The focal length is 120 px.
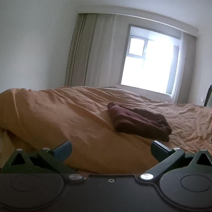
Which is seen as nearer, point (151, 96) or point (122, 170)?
point (122, 170)

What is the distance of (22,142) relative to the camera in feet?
1.07

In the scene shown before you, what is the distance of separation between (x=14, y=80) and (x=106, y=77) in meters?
2.06

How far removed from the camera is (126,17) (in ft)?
8.32

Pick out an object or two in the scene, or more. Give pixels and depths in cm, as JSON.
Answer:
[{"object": "orange duvet", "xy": [64, 117], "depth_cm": 38.9}]

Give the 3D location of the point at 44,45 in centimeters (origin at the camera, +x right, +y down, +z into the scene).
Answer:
(-111.1, -110.0, 180.1)

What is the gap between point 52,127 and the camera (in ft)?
1.05

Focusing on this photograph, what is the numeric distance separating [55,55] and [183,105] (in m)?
2.44

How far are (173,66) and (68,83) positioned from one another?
3.03 metres

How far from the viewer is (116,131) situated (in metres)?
0.35

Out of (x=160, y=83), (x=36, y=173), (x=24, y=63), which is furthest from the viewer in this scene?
(x=160, y=83)

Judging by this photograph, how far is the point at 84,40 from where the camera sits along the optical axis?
2.73 meters

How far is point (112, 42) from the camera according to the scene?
2.71 meters

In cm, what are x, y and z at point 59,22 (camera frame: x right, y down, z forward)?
(-97.5, -171.0, 192.9)

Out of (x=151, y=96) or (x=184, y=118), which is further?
(x=151, y=96)

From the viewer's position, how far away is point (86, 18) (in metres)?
2.57

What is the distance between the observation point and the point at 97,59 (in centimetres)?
282.6

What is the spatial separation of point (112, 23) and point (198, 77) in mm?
2488
